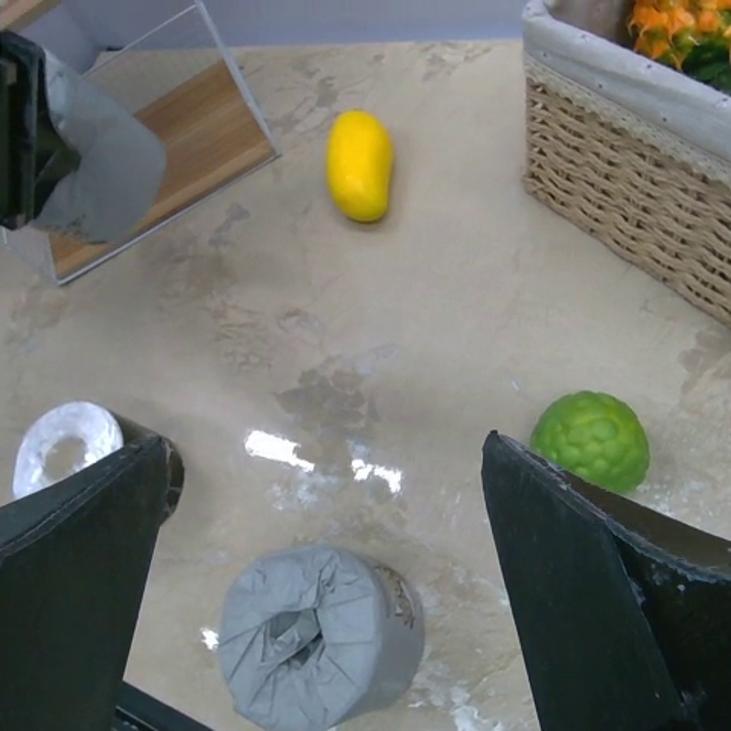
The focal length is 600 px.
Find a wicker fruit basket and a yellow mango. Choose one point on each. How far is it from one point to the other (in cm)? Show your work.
Wicker fruit basket: at (661, 166), depth ≈ 38.3 cm
Yellow mango: at (361, 145), depth ≈ 55.8 cm
Offset in the image plane ≈ 20.0 cm
Depth offset = 55.8 - 38.3 = 17.5 cm
Distance = sqrt(offset in the image plane^2 + depth offset^2) = sqrt(20.0^2 + 17.5^2) = 26.6 cm
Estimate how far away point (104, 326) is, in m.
0.649
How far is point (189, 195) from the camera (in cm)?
66.5
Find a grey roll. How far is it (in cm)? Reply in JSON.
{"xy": [320, 648], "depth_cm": 34.5}
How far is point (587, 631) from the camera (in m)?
0.086
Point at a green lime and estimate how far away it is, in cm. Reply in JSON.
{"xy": [587, 433], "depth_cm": 38.2}
